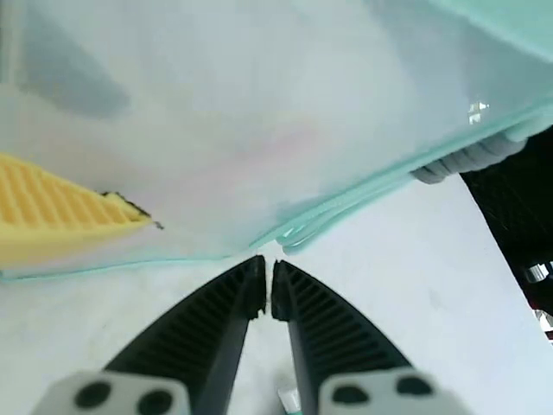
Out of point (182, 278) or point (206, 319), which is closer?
point (206, 319)

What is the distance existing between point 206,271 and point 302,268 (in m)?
0.076

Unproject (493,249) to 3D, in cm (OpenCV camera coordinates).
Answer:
(23.5, 4.7, 43.9)

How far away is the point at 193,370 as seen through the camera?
3.20 inches

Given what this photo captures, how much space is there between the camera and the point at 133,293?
0.214m

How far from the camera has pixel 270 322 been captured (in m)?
0.254

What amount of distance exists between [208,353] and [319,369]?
0.080ft

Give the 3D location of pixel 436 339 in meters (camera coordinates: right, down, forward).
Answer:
(0.132, 0.114, 0.338)

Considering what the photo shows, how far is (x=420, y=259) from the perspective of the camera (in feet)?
1.188

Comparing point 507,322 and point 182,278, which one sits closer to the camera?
point 182,278

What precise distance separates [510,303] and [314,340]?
41.0 centimetres

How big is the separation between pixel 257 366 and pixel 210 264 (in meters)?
0.069

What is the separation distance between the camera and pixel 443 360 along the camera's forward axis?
13.15 inches

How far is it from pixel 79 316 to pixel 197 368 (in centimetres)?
14.4

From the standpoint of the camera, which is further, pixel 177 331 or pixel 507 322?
pixel 507 322

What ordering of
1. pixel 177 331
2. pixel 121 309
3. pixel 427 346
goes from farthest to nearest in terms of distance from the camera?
1. pixel 427 346
2. pixel 121 309
3. pixel 177 331

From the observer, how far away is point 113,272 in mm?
211

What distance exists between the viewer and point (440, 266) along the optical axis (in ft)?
1.229

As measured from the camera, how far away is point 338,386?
0.076 m

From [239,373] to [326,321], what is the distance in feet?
0.501

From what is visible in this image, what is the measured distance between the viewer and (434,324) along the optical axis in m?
0.342

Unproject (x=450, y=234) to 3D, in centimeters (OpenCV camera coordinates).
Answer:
(17.1, 2.8, 40.1)

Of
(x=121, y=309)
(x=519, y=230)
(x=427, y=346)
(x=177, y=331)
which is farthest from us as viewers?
(x=519, y=230)
